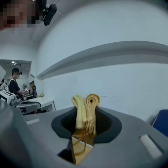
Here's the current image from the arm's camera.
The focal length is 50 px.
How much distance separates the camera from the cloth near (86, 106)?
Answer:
That's 0.086 meters.
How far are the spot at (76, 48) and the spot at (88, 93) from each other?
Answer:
About 0.561 meters, straight-line.
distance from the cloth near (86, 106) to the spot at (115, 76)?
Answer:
Estimated: 0.514 meters.
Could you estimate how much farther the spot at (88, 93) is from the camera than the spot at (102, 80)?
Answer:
0.100 meters behind.
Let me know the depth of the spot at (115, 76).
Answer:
Depth: 0.460 meters.
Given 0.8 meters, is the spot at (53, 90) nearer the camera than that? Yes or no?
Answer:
no
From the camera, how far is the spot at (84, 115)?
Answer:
It's about 0.079 meters away.
